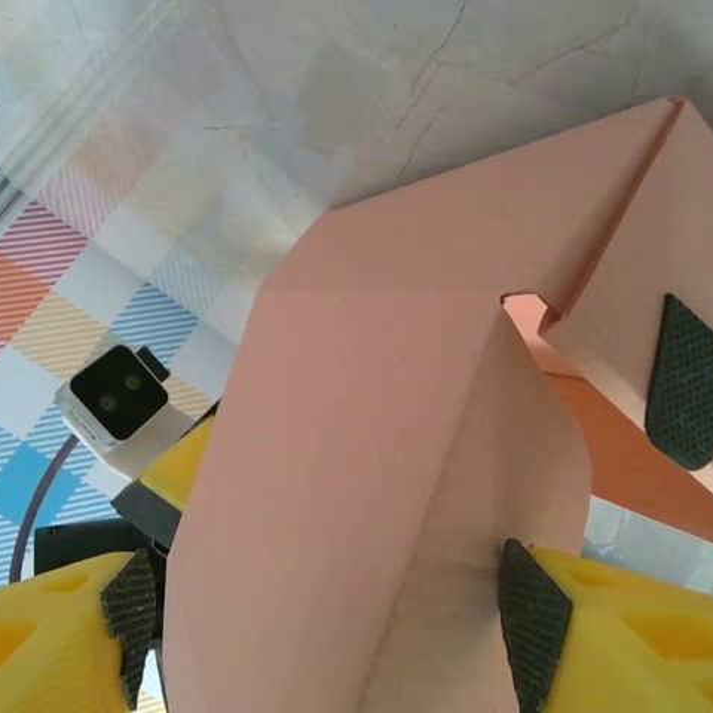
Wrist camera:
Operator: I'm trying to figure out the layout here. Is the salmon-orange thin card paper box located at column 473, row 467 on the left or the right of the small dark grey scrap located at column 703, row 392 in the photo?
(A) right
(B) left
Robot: (B) left
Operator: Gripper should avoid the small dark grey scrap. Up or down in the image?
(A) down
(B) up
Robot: (A) down
